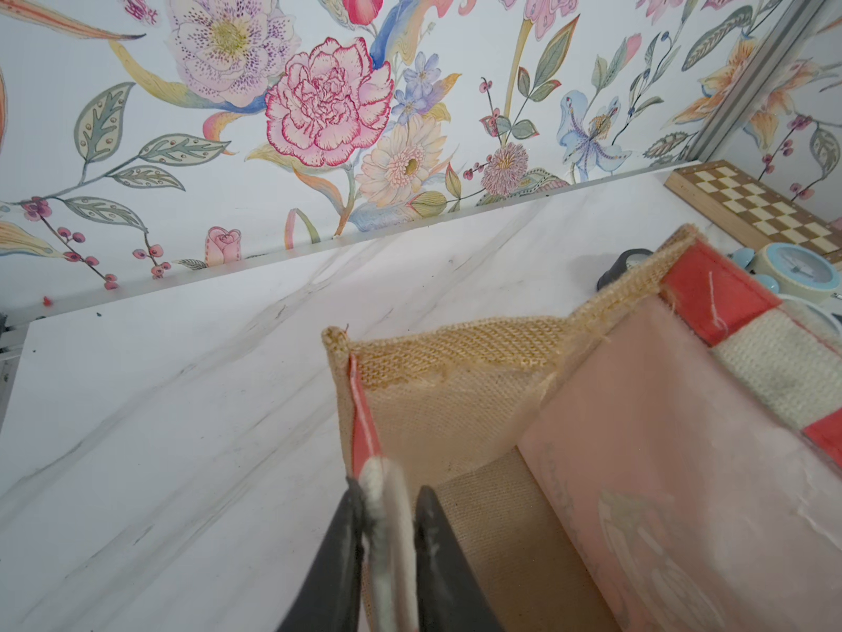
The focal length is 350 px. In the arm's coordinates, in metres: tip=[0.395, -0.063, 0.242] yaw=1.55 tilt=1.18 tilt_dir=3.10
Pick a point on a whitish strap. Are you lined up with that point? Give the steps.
Whitish strap: pixel (390, 524)
Going straight down, the gripper lands at: (391, 508)
Error right in the image: about 0.000 m
Error up in the image: about -0.006 m
Image right, in the arm's axes = (cos(yaw), sin(yaw)) = (cos(1.55), sin(1.55)) = (0.021, 1.000)
Image up, in the arm's axes = (-sin(yaw), cos(yaw)) = (-1.000, 0.021)
Move = error right * image right + error up * image up = 0.000 * (0.021, 1.000) + (-0.006) * (-1.000, 0.021) = (0.006, 0.000) m
New position = tip + move = (0.395, -0.063) + (0.006, 0.000) = (0.401, -0.063) m
Distance to move = sqrt(0.006^2 + 0.000^2) = 0.006 m
Lined up (within 0.02 m)? 0.006 < 0.02, so yes
